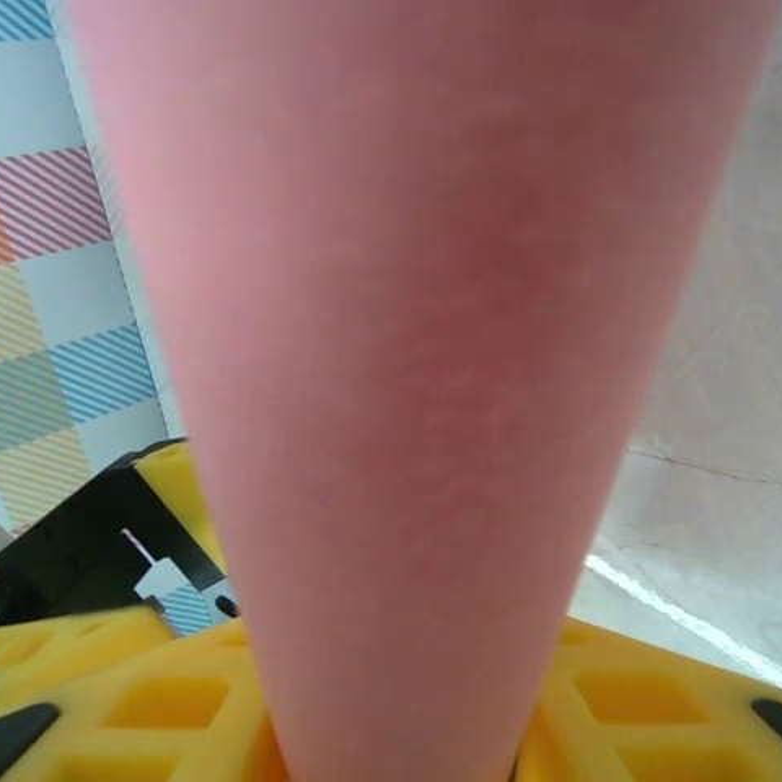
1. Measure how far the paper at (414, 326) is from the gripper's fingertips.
0.065 meters
